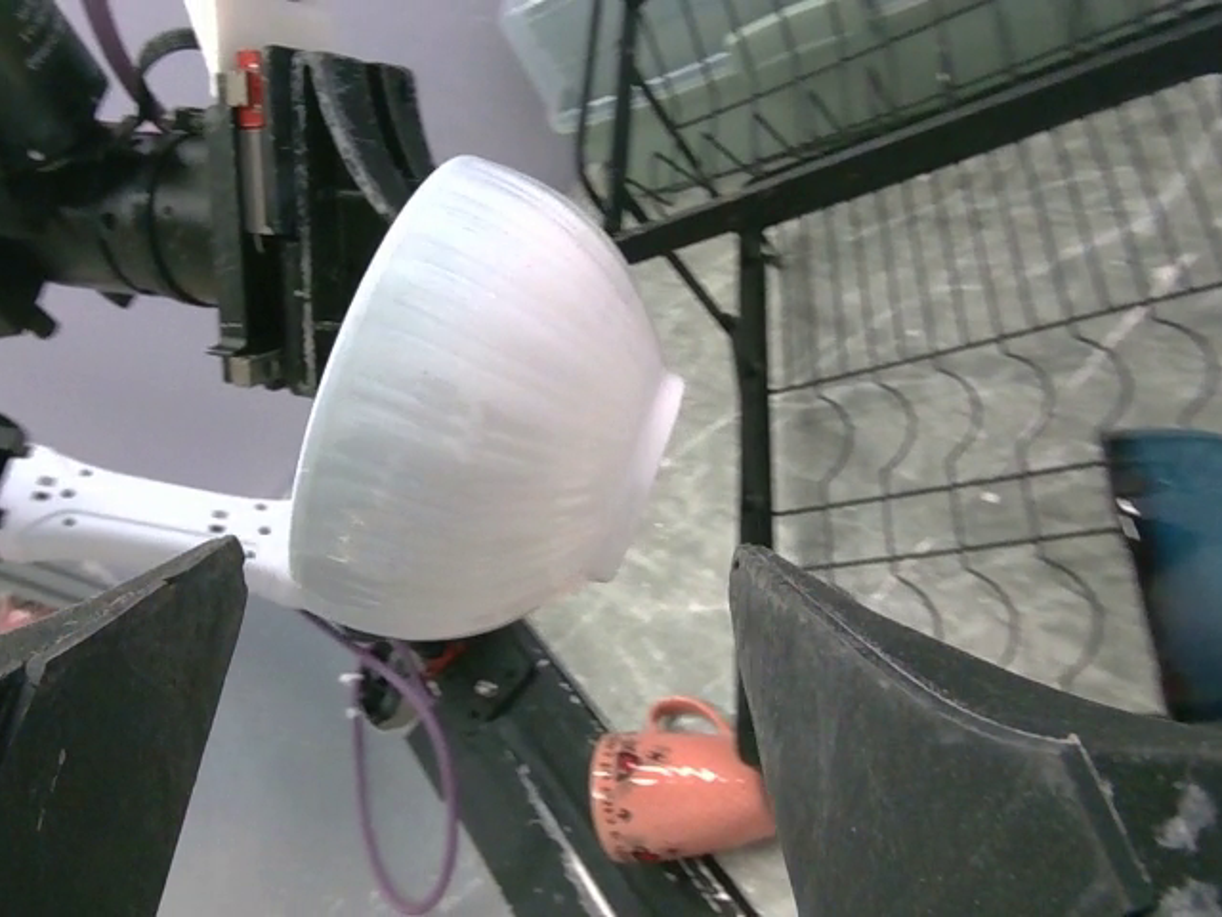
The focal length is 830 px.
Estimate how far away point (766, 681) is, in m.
0.12
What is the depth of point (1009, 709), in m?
0.07
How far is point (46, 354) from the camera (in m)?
0.69
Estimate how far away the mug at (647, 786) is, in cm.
43.9
